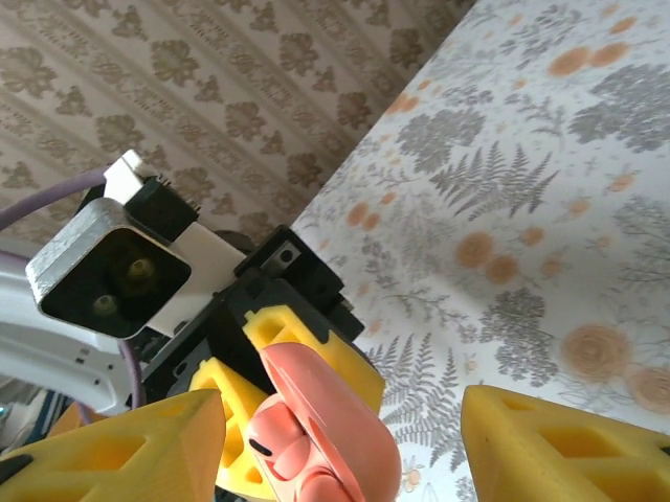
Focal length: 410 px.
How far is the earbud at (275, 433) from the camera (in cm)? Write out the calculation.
Physical size ≈ 2.0 cm
Edge pixels: (257, 412), (302, 466)
Apparent size = √((302 − 257)² + (466 − 412)²) = 70 px
Distance from the camera = focal length × physical size ÷ apparent size = 410 × 2.0 ÷ 70 = 11.7 cm
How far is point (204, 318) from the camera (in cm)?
17.8
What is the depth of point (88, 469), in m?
0.066
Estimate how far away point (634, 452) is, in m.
0.061
